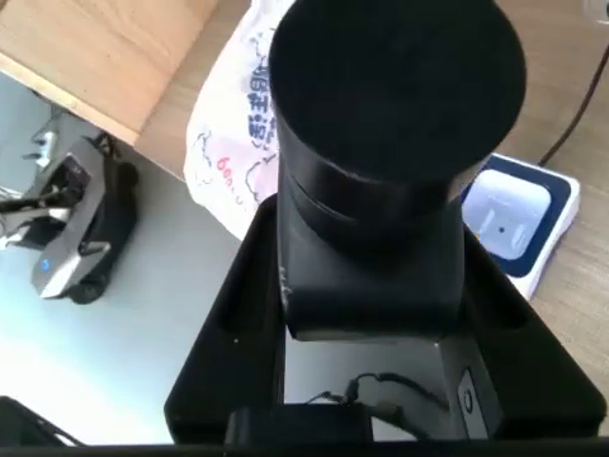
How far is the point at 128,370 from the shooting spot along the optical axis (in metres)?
1.581

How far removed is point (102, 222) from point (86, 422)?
78.1 cm

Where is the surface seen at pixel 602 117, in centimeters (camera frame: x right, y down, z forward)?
(27.9, -10.4, 37.7)

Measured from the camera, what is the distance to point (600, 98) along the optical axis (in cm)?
38.1

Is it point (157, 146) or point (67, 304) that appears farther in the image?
point (67, 304)

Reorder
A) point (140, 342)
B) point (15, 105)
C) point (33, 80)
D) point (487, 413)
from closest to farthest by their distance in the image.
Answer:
1. point (487, 413)
2. point (33, 80)
3. point (140, 342)
4. point (15, 105)

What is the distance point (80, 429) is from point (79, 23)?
159.9 cm

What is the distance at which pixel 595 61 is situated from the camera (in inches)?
15.36

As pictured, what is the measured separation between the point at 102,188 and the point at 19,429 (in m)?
1.133

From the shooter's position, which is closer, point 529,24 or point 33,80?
point 529,24

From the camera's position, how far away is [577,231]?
36.8 cm

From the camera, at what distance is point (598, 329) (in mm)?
345

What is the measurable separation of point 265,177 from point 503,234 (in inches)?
11.50

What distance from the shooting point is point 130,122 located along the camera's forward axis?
732mm

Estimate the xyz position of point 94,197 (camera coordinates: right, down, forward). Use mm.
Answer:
(-785, -117, 1582)

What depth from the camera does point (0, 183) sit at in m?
2.317

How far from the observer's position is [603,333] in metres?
0.342
